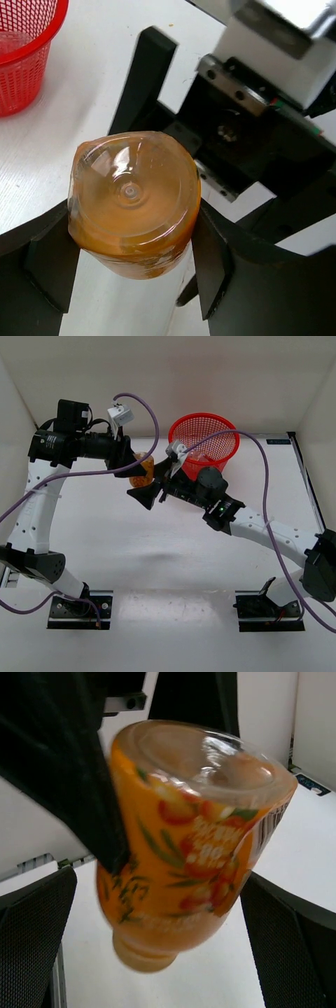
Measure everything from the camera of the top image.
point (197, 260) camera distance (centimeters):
12.4
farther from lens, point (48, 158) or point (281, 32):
point (48, 158)
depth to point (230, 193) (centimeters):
21.3
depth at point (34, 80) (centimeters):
41.2
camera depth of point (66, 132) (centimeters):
51.5
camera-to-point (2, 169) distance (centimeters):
45.6
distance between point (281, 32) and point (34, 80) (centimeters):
38.8
